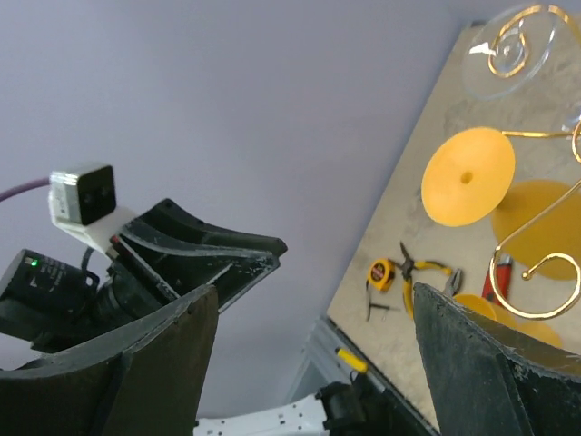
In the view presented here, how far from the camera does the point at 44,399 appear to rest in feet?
0.184

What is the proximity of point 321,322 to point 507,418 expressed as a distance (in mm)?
866

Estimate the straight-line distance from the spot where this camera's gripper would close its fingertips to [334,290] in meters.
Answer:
0.793

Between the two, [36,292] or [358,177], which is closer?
[36,292]

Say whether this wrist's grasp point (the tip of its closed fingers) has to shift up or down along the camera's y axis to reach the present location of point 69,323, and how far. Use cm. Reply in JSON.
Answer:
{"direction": "down", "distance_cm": 6.1}

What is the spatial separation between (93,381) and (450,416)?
88mm

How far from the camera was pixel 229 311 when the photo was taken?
32.85 inches

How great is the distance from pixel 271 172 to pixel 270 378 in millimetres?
491

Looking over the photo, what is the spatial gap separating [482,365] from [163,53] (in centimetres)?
69.1

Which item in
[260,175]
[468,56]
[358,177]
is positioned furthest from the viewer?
[358,177]

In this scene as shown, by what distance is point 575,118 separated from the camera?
22.09 inches

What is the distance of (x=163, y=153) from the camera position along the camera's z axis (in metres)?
0.700

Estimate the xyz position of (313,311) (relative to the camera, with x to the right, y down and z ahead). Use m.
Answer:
(0.055, 0.218, 0.919)

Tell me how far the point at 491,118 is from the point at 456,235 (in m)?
0.226

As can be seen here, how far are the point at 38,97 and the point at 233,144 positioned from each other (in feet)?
0.993

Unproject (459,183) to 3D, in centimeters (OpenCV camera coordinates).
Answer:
(12.4, -2.5, 27.9)

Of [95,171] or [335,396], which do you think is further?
[335,396]

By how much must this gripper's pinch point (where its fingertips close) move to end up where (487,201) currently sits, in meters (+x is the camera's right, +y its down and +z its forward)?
(0.122, -0.039, 0.106)

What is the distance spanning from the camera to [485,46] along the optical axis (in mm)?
302

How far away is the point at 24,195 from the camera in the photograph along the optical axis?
25.23 inches

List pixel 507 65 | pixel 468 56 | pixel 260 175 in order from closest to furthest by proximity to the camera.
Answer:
pixel 507 65, pixel 468 56, pixel 260 175

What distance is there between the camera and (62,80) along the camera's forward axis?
2.028ft

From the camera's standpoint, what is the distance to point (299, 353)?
3.089 ft

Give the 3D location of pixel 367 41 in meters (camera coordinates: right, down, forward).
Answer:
(0.153, -0.351, 0.776)

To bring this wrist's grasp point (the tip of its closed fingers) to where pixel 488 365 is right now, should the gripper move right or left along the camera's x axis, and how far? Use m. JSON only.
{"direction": "right", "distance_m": 0.033}

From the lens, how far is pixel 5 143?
615 mm

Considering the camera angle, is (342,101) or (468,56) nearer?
(468,56)
